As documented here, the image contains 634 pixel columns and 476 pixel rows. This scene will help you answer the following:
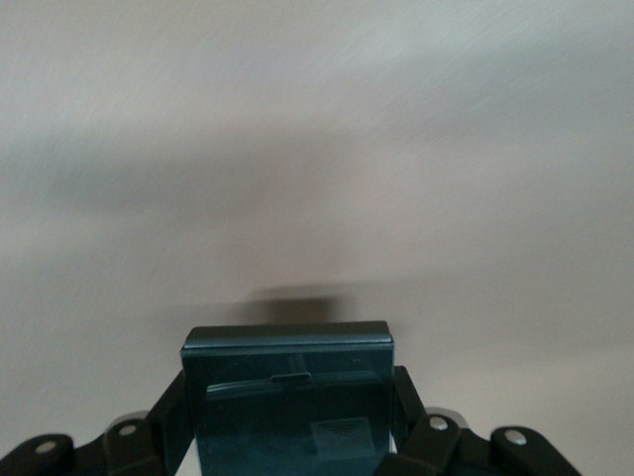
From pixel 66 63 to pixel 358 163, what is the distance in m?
0.116

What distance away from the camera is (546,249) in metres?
0.176

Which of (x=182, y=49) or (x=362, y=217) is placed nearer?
(x=182, y=49)

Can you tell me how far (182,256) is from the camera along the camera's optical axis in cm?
16.6

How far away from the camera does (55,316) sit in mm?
171

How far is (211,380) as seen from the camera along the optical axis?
0.128 m

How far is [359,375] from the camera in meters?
0.128

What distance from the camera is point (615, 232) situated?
6.92 inches

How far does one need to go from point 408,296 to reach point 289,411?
0.078m

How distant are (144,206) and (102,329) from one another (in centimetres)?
6.3

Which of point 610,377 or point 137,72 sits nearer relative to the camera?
point 137,72

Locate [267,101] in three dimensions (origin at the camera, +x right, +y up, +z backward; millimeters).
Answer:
(-20, 54, -149)

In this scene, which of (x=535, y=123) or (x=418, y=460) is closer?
(x=418, y=460)

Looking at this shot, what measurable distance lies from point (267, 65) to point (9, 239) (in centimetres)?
12.9

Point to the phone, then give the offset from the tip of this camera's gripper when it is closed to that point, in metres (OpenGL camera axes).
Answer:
(287, 407), offset (0.000, 0.003, 0.033)

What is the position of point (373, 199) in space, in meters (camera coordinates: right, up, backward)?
(0.023, 0.017, -0.164)

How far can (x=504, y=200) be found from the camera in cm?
16.8

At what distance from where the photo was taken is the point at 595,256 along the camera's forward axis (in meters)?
0.179
